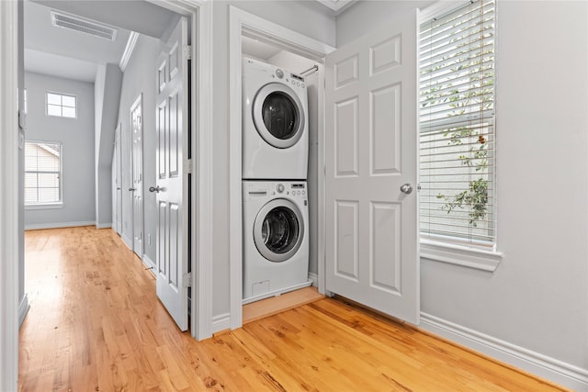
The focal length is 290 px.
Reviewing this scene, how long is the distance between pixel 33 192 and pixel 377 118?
7.35 meters

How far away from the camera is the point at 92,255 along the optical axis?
3803mm

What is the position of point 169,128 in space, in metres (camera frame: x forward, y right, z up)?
(2.03, -0.86, 0.46)

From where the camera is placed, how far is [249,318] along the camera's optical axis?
1987mm

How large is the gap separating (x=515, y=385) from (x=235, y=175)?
1766mm

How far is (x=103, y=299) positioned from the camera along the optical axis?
232 centimetres

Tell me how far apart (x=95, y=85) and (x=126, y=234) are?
413 cm

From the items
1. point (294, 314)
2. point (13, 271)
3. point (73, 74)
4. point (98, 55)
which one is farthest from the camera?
point (73, 74)

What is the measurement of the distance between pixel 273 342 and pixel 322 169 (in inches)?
52.4

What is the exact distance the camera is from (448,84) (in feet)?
5.64

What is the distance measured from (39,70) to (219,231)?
22.4 ft

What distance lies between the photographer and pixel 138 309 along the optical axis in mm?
2143

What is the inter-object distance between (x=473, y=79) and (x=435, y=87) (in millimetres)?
221

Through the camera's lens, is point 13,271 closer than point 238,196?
Yes

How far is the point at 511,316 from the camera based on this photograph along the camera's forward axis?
4.81ft

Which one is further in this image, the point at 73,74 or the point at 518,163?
the point at 73,74

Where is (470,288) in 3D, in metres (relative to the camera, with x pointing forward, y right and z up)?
(1.61, 0.97, -0.51)

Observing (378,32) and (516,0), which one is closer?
(516,0)

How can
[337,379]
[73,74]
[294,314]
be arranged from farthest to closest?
[73,74] → [294,314] → [337,379]

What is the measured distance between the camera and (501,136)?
4.89 feet

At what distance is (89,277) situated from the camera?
2877 mm

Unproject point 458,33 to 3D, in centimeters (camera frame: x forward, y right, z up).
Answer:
(166, 94, 92)

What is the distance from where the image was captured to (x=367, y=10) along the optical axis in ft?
7.03
